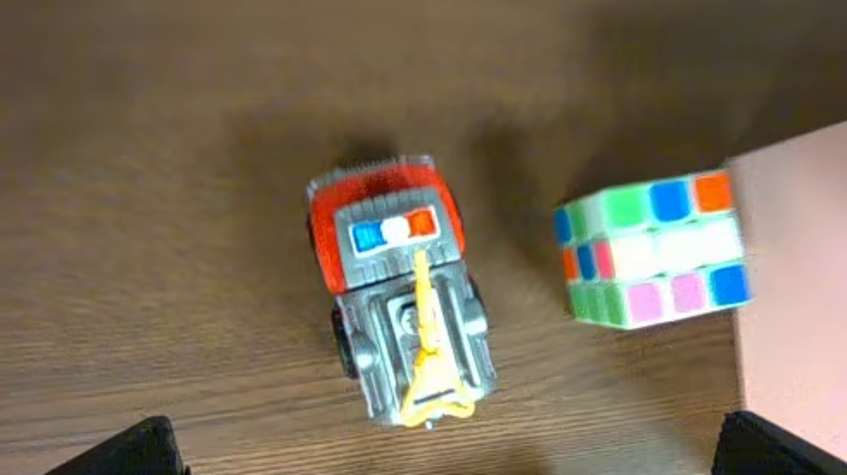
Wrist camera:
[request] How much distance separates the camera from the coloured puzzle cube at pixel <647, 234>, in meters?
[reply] Approximately 0.227m
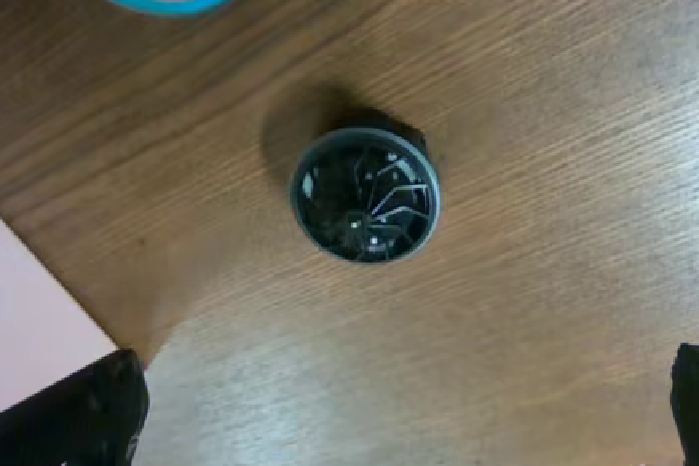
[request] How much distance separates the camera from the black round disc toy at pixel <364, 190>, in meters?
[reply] Approximately 0.174m
